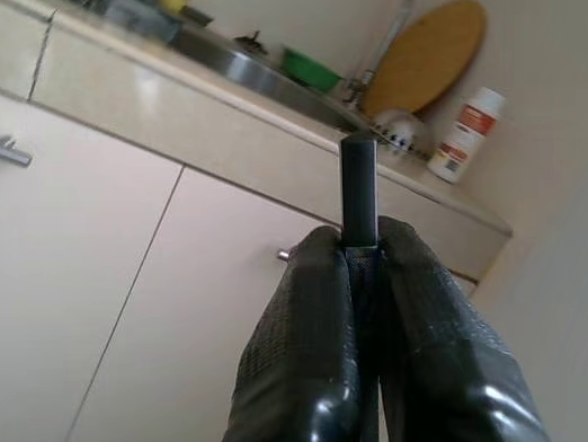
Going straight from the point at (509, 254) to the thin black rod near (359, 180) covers fifty-five centimetres.
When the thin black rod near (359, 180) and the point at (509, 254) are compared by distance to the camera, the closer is the thin black rod near (359, 180).
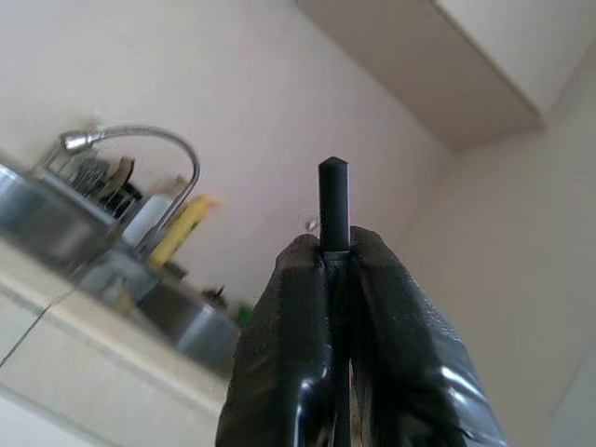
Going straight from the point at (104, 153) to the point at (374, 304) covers ninety-five centimetres.
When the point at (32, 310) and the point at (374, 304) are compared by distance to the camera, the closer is the point at (374, 304).
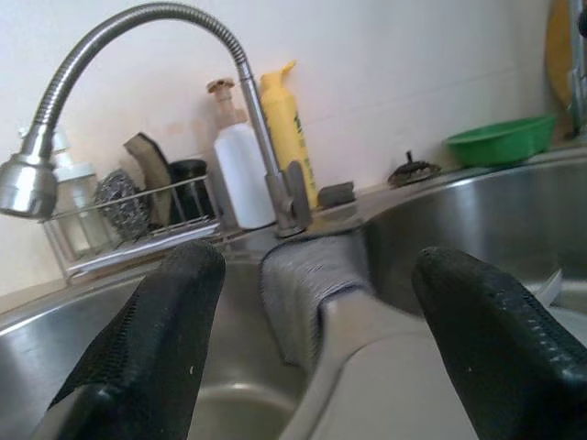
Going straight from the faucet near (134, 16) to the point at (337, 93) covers thirty centimetres.
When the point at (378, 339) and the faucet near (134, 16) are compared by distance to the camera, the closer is the point at (378, 339).
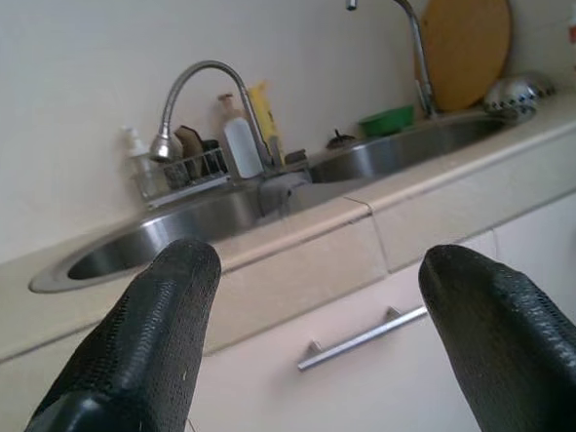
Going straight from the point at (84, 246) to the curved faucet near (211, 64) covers forty-two centimetres.
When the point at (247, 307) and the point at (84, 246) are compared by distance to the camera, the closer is the point at (247, 307).
